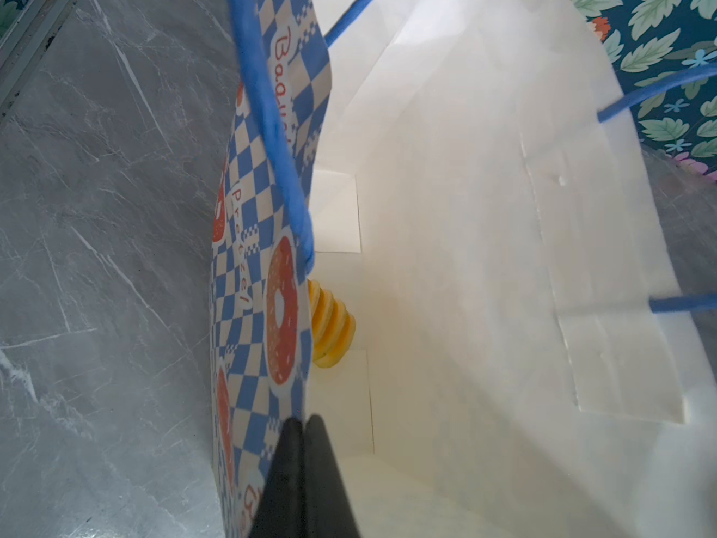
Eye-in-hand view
how much do we shift the wrist sideways to center the fingers on the ridged yellow loaf
Give it in mm. No need to be exact. Number only. Positive means right. -> 27
distance left right from fingers to the paper bag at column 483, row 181 in mm? No need to be exact. Number only. Positive means right. -> 113
How far vertically does the paper bag sit from the gripper's forward line, in the gripper's own frame in mm? No need to be exact. Number only. Use signs: + is down. -> -11
please estimate depth for the paper bag
Give it in mm. No need to be exact. Number only. -> 228
How far in front of the end effector tip, along its axis, is the ridged yellow loaf in mm? No need to be exact. Number only. -> 190
